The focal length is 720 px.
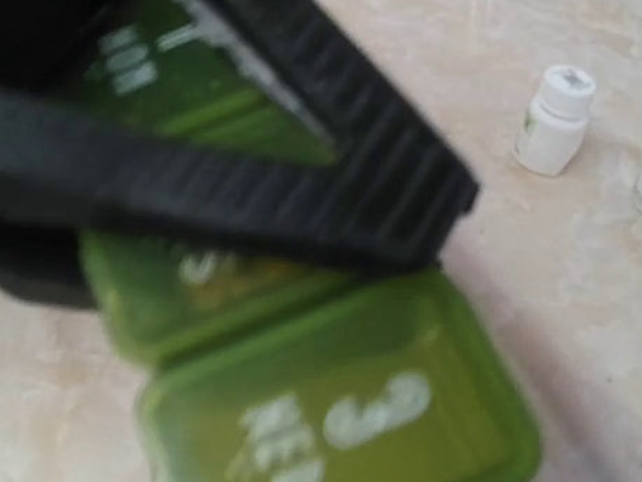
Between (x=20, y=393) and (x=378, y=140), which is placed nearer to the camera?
(x=378, y=140)

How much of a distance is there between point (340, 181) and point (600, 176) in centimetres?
30.7

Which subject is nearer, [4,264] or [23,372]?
[4,264]

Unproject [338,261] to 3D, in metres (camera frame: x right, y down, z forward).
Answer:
(0.002, 0.002, 0.081)

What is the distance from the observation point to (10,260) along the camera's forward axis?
0.378 ft

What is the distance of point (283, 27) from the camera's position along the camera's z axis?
0.086 m

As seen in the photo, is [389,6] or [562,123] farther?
[389,6]

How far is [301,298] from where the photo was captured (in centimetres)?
8.4

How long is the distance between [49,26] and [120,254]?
3.4 centimetres

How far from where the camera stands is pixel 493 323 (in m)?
0.289

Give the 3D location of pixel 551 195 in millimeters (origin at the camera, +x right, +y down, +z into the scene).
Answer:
(113, -22, 344)

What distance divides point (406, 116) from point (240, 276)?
0.027 metres

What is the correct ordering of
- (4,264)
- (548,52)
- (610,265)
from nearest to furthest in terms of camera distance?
1. (4,264)
2. (610,265)
3. (548,52)

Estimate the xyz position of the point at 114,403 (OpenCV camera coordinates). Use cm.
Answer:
(-7.7, 6.1, 26.0)

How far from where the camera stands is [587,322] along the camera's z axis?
0.946 feet

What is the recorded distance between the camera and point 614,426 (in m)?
0.254

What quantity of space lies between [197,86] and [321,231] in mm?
30

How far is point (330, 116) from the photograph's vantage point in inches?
3.28

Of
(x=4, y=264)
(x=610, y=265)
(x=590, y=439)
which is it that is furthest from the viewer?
(x=610, y=265)

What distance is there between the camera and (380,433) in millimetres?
76

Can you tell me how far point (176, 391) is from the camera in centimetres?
7.9

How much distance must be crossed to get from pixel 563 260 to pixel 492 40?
0.637 ft

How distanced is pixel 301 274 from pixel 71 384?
0.691 feet
